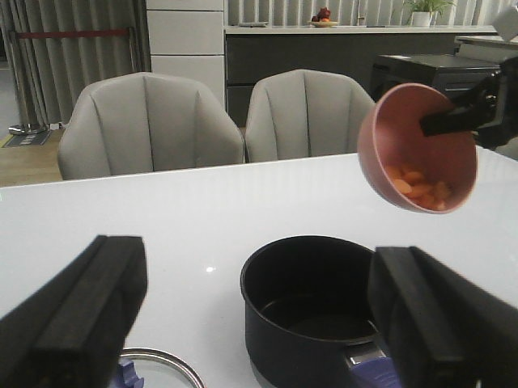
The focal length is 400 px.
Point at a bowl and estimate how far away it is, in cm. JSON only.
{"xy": [392, 141], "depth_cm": 44.4}
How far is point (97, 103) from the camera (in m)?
1.08
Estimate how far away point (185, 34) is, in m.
3.07
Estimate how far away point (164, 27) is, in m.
3.02
